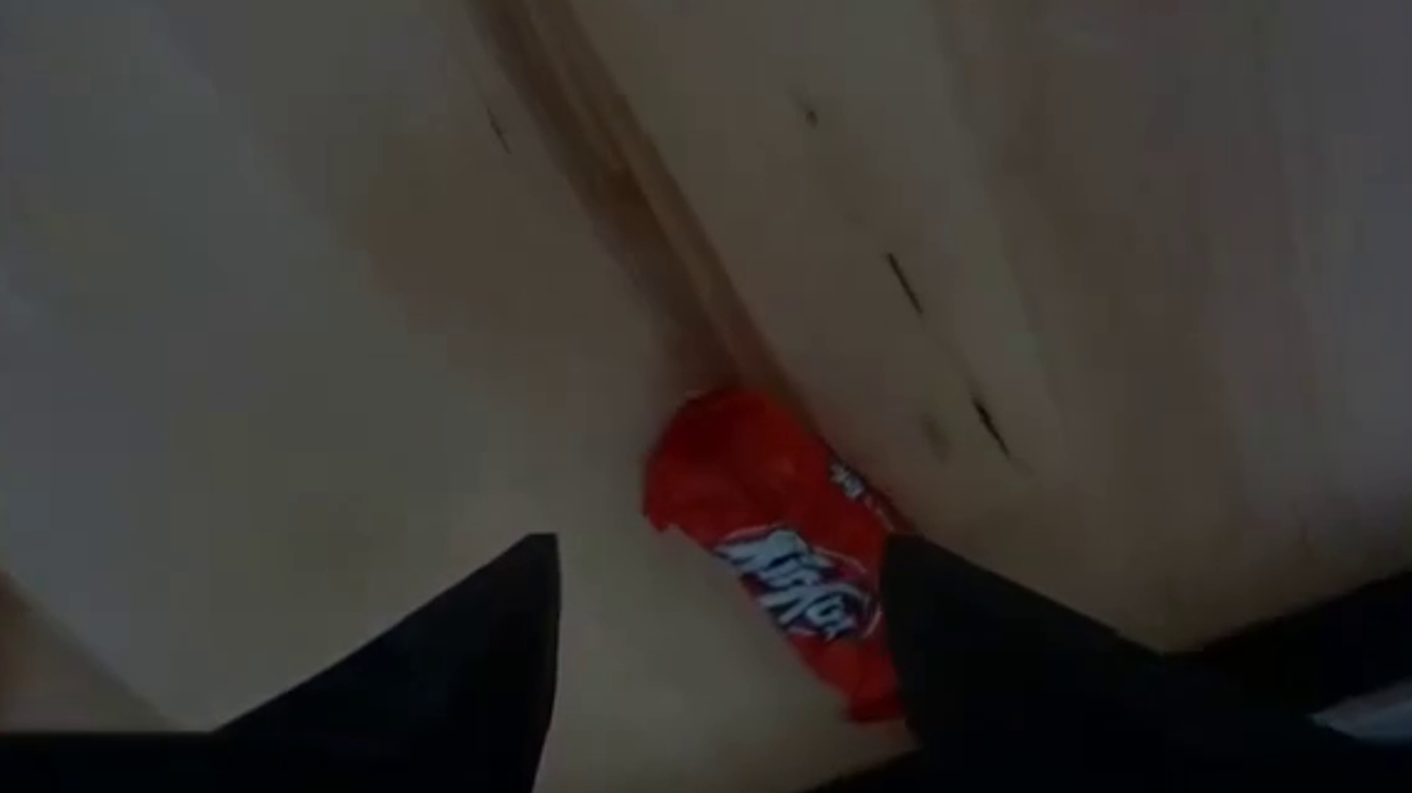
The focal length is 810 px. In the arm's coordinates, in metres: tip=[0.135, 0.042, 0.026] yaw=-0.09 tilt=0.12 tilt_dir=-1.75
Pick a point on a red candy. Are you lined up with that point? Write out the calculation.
Red candy: at (776, 553)
Spot straight below the gripper: (723, 474)
Error right in the image ≈ 0.010 m
Error up in the image ≈ -0.015 m
Image right, in the arm's axes = (cos(yaw), sin(yaw)) = (cos(-0.09), sin(-0.09)) = (0.996, -0.090)
Image up, in the arm's axes = (-sin(yaw), cos(yaw)) = (0.090, 0.996)
Move = error right × image right + error up × image up = 0.010 × (0.996, -0.090) + (-0.015) × (0.090, 0.996) = (0.009, -0.016) m
New position = tip + move = (0.135, 0.042) + (0.009, -0.016) = (0.144, 0.026) m
Length of the move = √(0.009² + (-0.016)²) = 0.018 m
Lined up (within 0.02 m)? 0.018 < 0.02, so yes
